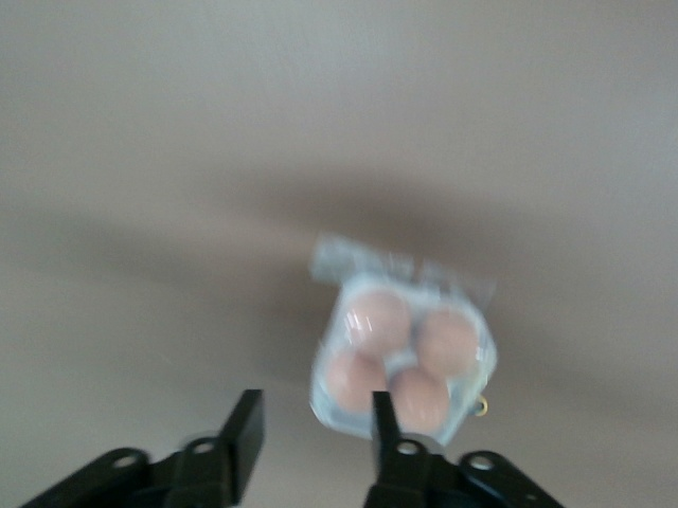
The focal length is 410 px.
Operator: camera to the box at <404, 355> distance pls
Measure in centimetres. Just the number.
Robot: 28.0
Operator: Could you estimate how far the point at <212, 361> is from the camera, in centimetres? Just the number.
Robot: 31.9
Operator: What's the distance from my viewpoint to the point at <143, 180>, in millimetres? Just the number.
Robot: 268
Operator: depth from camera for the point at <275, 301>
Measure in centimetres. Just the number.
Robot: 30.1
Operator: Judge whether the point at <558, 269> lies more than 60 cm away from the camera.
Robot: No
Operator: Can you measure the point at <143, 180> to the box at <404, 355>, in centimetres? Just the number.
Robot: 20.9
